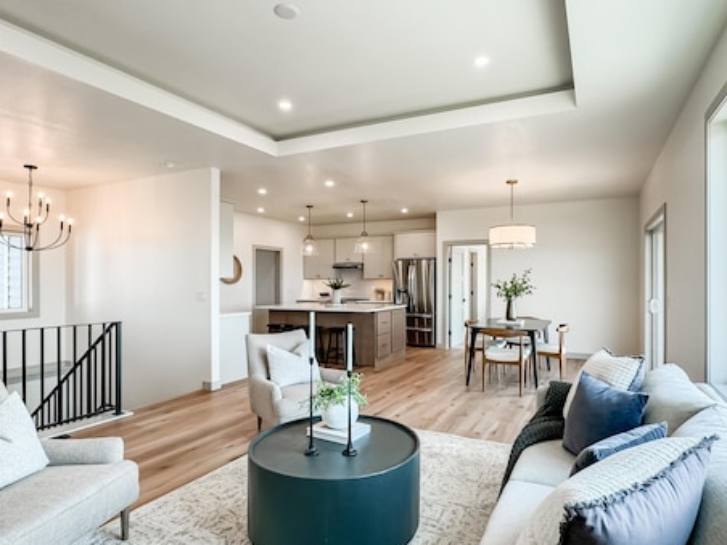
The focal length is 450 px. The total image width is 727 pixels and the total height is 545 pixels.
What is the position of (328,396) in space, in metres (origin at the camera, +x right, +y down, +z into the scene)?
(-0.18, 0.68, 2.46)

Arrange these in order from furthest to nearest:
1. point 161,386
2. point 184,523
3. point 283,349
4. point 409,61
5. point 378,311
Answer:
point 378,311 > point 161,386 > point 283,349 > point 409,61 > point 184,523

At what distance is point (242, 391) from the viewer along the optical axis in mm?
5322

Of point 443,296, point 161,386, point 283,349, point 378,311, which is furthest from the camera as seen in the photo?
point 443,296

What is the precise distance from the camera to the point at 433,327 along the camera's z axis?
894cm

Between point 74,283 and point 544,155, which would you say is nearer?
point 544,155

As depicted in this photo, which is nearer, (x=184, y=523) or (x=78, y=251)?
(x=184, y=523)

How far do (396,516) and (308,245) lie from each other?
702 cm

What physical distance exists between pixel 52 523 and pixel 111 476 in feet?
1.06

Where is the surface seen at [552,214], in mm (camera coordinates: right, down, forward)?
(3344, -1012, 7829)

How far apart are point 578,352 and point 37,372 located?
839 centimetres

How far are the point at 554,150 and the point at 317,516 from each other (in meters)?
4.23

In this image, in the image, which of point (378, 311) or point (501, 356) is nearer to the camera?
point (501, 356)

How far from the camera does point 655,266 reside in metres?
5.94

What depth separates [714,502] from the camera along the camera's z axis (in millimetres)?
1050

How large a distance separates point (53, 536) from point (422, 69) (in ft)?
11.1

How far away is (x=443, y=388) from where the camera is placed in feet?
18.1

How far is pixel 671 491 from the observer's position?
3.30 ft

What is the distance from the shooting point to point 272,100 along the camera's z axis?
396 cm

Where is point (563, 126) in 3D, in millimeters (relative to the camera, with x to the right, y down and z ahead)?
(1781, -1291, 3950)

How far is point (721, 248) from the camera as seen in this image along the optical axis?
2.64 meters

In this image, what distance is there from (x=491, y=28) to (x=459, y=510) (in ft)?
9.43

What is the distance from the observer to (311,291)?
419 inches
